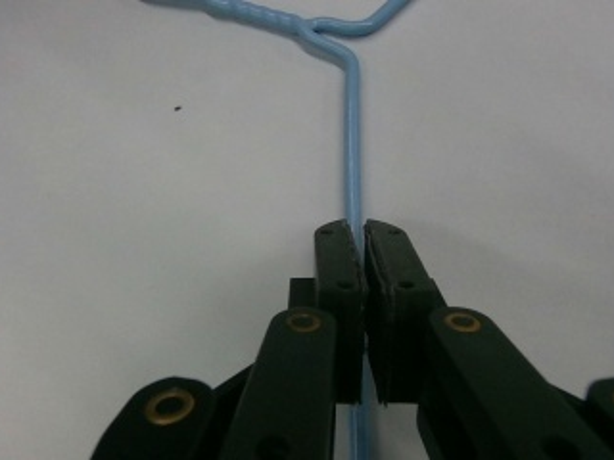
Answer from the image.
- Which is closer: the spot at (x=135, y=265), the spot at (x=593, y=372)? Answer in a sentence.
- The closer one is the spot at (x=593, y=372).
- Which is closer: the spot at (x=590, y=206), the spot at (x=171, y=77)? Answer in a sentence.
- The closer one is the spot at (x=590, y=206).
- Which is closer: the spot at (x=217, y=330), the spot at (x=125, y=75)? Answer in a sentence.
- The closer one is the spot at (x=217, y=330).
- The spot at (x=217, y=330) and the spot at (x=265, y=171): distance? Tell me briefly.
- Estimated: 5 cm.
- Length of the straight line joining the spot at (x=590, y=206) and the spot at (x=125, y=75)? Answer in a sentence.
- It's about 14 cm.
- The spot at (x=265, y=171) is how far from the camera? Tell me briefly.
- 12 cm or so.
